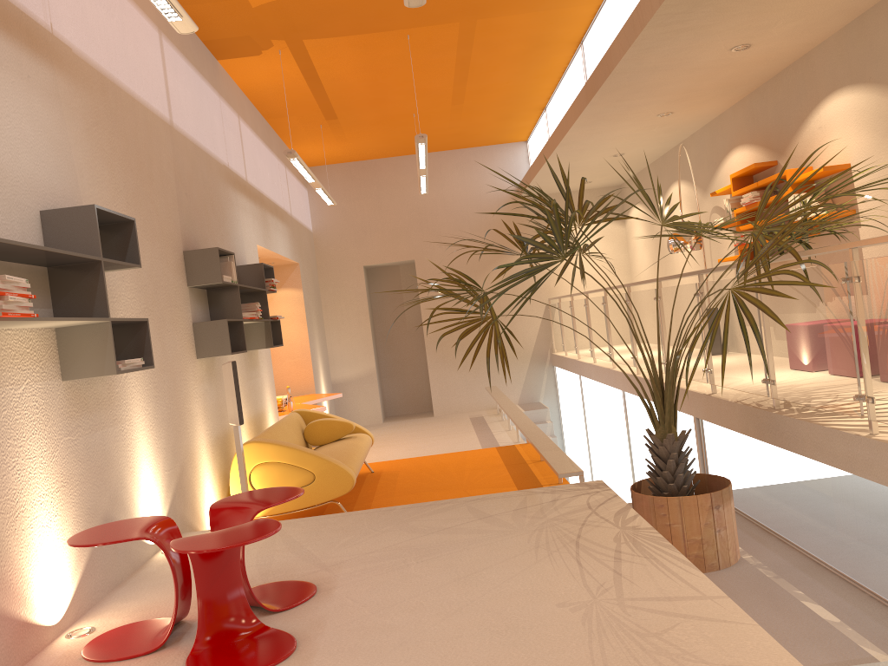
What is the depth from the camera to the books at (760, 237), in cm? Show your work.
Edges: (749, 238), (773, 238)
Real size parallel to the image plane ≈ 22.8 cm
Size in the image = 773 − 749 = 24 px
Focal length ≈ 770 px
Distance = focal length × real size / size in the image = 770 × 22.8 / 24 = 731.5 cm
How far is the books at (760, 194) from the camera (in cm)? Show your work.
Edges: (741, 197), (775, 192)
Real size parallel to the image plane ≈ 32.4 cm
Size in the image = √((775 − 741)² + (197 − 192)²) = 34 px
Distance = focal length × real size / size in the image = 770 × 32.4 / 34 = 733.8 cm
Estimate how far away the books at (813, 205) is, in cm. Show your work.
Edges: (795, 209), (825, 209)
Real size parallel to the image plane ≈ 24.9 cm
Size in the image = 825 − 795 = 30 px
Distance = focal length × real size / size in the image = 770 × 24.9 / 30 = 639.1 cm
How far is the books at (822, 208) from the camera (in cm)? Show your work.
Edges: (807, 217), (835, 209)
Real size parallel to the image plane ≈ 23.7 cm
Size in the image = √((835 − 807)² + (217 − 209)²) = 29 px
Distance = focal length × real size / size in the image = 770 × 23.7 / 29 = 629.3 cm
